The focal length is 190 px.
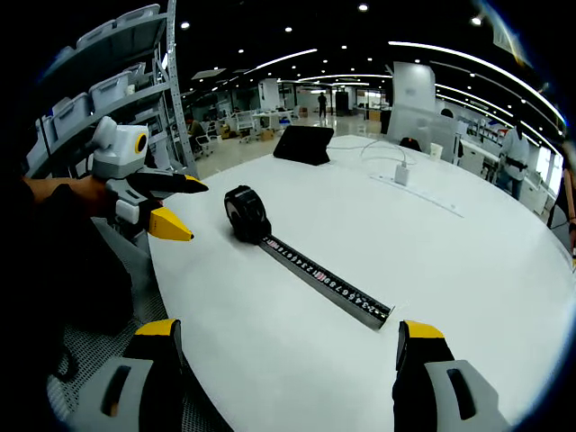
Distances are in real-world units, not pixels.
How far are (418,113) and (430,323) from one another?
1.23m

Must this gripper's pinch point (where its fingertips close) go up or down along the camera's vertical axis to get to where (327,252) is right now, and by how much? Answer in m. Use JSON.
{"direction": "up", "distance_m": 0.025}

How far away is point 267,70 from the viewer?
426.7 cm

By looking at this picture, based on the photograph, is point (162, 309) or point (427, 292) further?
point (162, 309)

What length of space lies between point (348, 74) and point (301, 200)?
6.18m

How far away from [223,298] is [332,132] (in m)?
0.59

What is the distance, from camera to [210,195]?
489 millimetres

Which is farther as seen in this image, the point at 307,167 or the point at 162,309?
the point at 307,167

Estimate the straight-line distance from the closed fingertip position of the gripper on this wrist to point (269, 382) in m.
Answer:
0.10

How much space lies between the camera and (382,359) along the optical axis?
15.2cm

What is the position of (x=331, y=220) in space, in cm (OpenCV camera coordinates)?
(7.7, -1.5, 35.2)

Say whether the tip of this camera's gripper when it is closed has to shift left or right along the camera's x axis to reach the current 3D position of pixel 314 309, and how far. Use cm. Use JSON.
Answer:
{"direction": "right", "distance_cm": 2.5}

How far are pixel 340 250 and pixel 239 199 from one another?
0.18m

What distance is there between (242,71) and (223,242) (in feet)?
19.78

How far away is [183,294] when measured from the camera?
238 millimetres

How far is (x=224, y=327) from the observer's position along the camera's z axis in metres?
0.20

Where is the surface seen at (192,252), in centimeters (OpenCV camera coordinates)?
(-17.8, 4.3, 31.1)

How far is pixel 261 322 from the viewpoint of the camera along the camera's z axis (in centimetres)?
20.5

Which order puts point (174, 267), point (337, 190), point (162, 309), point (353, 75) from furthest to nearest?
point (353, 75)
point (337, 190)
point (174, 267)
point (162, 309)

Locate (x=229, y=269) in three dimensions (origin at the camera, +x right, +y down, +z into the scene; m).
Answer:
(-0.094, 0.062, 0.276)

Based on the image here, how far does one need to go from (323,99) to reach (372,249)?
562.6cm

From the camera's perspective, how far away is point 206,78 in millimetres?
3846

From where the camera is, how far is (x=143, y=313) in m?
0.20

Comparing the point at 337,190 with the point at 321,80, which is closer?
the point at 337,190

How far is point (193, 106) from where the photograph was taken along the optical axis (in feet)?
14.32

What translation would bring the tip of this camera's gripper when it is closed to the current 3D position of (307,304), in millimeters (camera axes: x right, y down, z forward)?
(17, 31, 95)

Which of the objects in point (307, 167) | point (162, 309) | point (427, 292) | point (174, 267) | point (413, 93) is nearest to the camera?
point (427, 292)
